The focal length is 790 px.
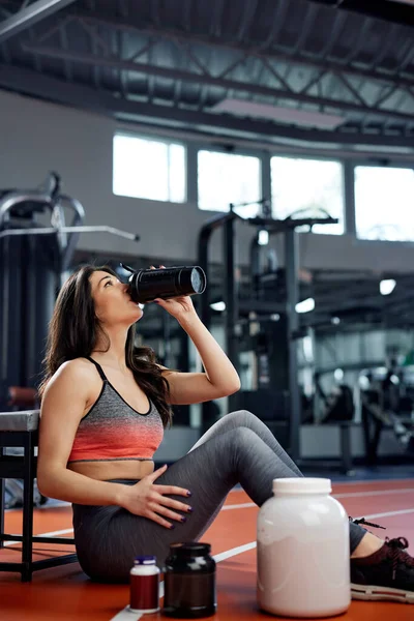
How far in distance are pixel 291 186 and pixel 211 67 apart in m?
2.12

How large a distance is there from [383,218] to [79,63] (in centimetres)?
433

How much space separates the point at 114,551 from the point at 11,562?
0.63 m

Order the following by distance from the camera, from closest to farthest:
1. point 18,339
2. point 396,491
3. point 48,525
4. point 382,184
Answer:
point 48,525 < point 396,491 < point 18,339 < point 382,184

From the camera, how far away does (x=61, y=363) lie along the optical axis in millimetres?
2371

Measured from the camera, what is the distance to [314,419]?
10.2 metres

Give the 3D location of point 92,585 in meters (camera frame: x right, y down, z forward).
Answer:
(-0.33, 0.80, 2.30)

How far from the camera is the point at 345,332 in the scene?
11.5 meters

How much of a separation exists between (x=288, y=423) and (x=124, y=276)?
219cm

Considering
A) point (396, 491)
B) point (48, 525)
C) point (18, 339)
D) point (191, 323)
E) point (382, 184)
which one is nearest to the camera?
point (191, 323)

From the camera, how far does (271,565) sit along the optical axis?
1886 mm

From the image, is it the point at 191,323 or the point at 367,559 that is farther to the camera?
the point at 191,323

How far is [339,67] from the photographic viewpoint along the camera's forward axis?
8141mm

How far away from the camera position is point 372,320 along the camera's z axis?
11.0m

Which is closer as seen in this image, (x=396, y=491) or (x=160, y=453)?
(x=396, y=491)

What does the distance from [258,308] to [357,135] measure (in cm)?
355

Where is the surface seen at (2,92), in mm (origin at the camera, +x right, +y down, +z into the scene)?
(-2057, -2192, 7996)

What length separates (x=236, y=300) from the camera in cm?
711

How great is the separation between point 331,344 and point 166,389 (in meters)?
9.26

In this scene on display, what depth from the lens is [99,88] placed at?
8.55 meters

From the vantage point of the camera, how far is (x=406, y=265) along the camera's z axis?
10055 mm

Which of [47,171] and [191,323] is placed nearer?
[191,323]

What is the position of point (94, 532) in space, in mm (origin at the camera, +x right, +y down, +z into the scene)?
(-303, 599, 2143)
